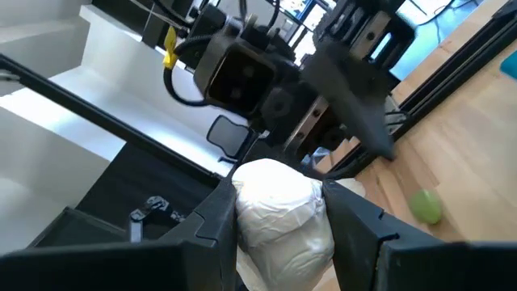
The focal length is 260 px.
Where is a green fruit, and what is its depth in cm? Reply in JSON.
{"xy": [424, 201], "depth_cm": 42.1}
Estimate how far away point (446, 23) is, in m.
2.03
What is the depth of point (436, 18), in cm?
220.0
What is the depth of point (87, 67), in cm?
374.7
